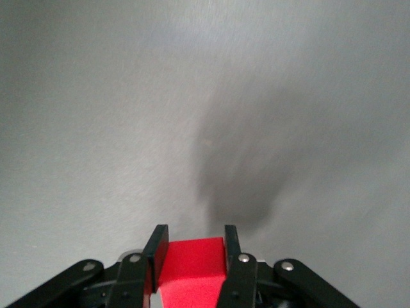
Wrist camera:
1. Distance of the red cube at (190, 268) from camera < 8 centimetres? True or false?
False.
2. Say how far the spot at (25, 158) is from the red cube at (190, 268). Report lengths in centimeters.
Approx. 16.8 centimetres.
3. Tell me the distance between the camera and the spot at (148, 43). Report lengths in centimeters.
Approx. 17.7 centimetres.
